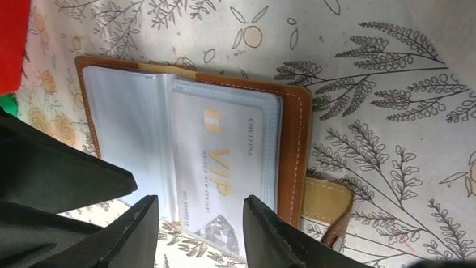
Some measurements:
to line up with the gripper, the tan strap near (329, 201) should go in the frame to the left.
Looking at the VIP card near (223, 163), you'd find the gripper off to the left in this shot.
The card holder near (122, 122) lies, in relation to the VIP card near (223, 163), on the left side of it in the image.
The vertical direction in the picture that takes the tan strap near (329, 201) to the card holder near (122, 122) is up.
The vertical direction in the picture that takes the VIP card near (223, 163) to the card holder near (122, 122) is up.
